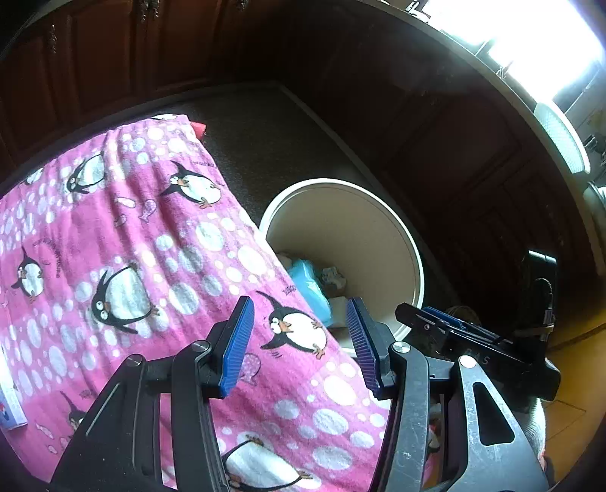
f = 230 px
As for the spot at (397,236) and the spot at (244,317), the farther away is the spot at (397,236).
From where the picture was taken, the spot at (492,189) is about 61 centimeters away.
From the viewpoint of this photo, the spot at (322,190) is 36 centimeters away.
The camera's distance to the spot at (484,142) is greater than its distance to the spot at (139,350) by 45 centimeters.
